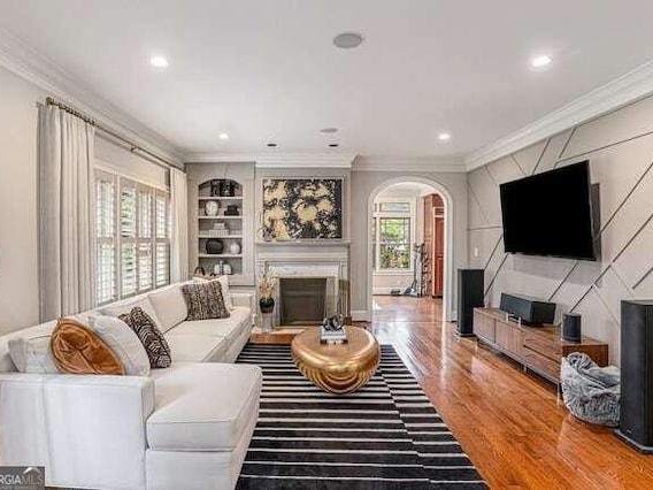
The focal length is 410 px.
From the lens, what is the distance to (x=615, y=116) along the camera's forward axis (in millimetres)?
3580

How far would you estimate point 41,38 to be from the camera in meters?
2.78

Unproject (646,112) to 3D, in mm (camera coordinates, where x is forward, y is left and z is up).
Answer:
(3247, -2584, 1072)

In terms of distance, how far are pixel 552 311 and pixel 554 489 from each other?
245 centimetres

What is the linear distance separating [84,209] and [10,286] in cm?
89

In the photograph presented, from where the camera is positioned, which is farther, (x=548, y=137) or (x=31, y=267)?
(x=548, y=137)

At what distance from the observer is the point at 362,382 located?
3.50 m

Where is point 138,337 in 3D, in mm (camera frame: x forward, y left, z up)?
(2941, 1310, -646)

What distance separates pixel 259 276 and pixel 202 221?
1.33 metres

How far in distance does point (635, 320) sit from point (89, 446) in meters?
3.44

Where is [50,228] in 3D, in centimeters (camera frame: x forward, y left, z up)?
(322, 210, 13)

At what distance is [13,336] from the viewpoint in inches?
99.7

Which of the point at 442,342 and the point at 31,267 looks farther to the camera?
the point at 442,342

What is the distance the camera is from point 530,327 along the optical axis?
432 centimetres

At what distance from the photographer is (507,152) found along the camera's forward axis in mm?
5419

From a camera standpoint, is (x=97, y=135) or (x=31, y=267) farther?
(x=97, y=135)

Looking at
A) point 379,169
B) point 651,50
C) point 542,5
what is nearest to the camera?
point 542,5

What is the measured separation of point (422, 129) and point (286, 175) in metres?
2.42

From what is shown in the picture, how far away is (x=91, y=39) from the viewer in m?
2.76

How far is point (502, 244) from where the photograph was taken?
5663mm

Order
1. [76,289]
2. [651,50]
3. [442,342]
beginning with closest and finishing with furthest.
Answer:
[651,50] < [76,289] < [442,342]

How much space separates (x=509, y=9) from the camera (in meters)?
2.30

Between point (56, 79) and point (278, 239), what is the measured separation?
12.1 ft
